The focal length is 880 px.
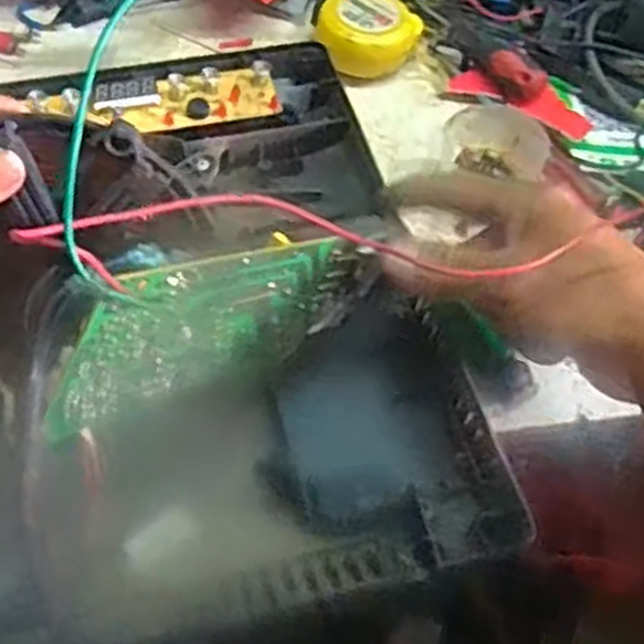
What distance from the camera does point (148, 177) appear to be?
0.365 m

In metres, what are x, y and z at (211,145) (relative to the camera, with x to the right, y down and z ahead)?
(-0.068, -0.109, 0.528)

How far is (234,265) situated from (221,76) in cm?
23.5

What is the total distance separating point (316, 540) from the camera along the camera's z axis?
1.399 feet

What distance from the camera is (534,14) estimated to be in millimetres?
634

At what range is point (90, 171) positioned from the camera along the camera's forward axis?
372 mm

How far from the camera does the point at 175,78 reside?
1.760 ft

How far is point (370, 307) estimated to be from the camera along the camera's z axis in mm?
496

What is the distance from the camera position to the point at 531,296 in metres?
0.392

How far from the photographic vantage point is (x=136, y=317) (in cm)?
32.4

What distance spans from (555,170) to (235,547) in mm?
316

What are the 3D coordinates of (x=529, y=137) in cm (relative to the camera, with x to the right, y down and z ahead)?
(13.0, -11.9, 56.5)

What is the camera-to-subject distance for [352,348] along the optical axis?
0.488 metres

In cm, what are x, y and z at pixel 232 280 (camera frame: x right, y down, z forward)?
(-3.7, -1.8, 35.8)

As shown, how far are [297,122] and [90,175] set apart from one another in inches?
8.03
